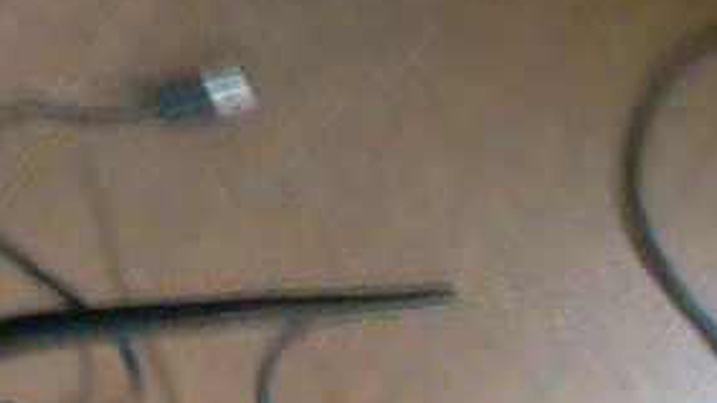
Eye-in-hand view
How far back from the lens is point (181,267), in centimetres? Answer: Relative to the camera, point (181,267) sits at a depth of 29.1 cm.
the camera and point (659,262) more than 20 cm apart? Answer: yes
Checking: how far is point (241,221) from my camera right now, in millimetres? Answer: From where the picture was taken, point (241,221) is about 292 mm away.
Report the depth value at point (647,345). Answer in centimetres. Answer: In this image, the depth of point (647,345) is roughly 28.2 cm.
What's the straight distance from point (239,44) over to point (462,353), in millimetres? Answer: Measured point to point, point (239,44) and point (462,353) are 134 mm apart.
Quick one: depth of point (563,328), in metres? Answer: From where the picture was taken, point (563,328) is about 0.284 m away.
